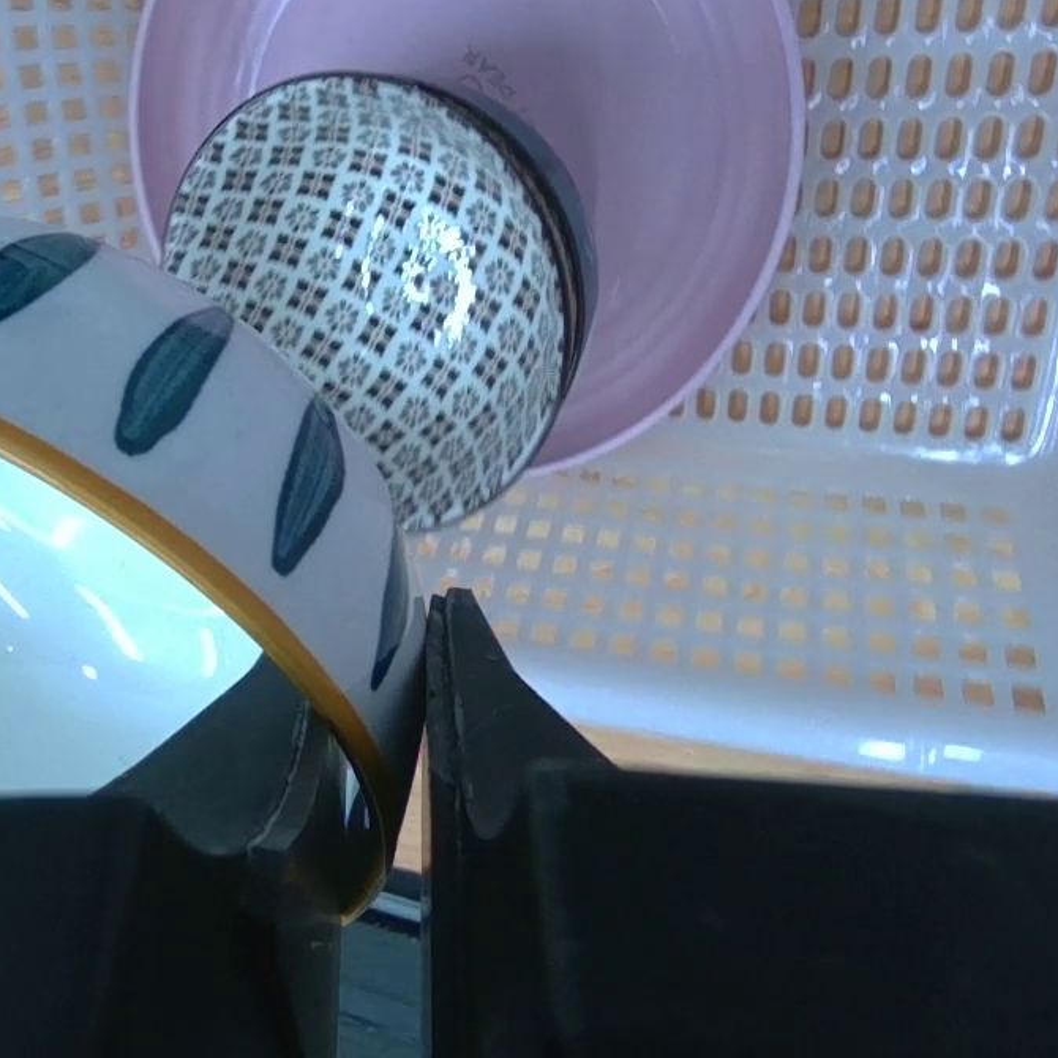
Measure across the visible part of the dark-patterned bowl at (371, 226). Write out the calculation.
Real size ≈ 10.5 cm
Edges: (254, 97), (552, 421)
Size in pixels = √((552 − 254)² + (421 − 97)²) = 440 px
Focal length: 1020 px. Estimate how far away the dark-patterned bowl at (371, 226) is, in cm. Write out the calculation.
Distance = focal length × real size ÷ size in pixels = 1020 × 10.5 ÷ 440 = 24.3 cm
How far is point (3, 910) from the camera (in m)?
0.032
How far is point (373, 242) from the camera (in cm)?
22.9
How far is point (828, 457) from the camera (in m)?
0.313
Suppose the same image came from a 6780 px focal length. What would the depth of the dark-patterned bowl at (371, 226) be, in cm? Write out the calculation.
Distance = focal length × real size ÷ size in pixels = 6780 × 10.5 ÷ 440 = 161.8 cm
